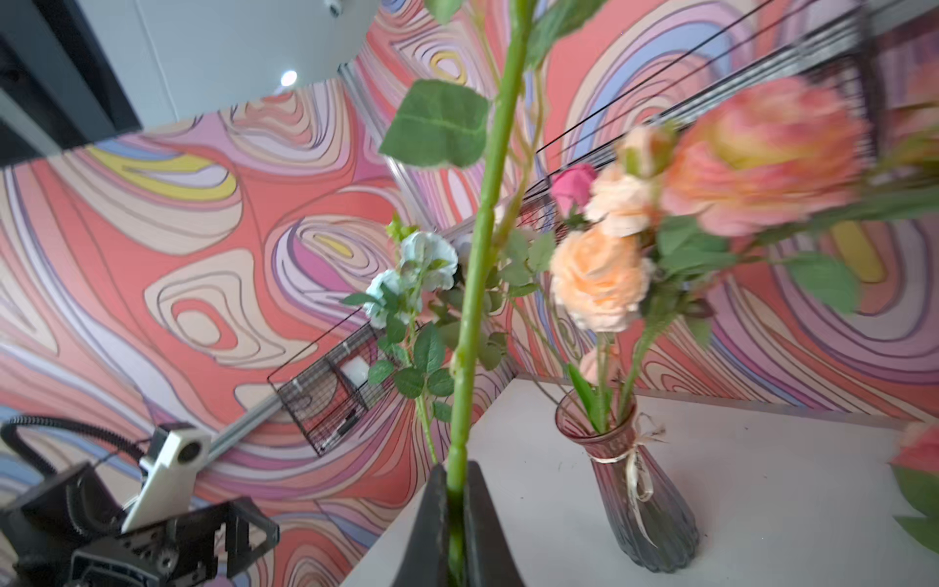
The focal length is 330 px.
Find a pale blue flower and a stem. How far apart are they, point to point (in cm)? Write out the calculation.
Pale blue flower: pixel (428, 253), depth ≈ 40.8 cm
Stem: pixel (477, 274), depth ≈ 7.8 cm
Offset across the image ≈ 5.3 cm
Depth offset = 40.8 - 7.8 = 33.0 cm
Distance = √(offset across the image² + depth offset²) = √(5.3² + 33.0²) = 33.4 cm
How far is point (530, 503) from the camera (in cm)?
59.8
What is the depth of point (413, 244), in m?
0.406
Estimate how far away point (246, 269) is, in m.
0.720
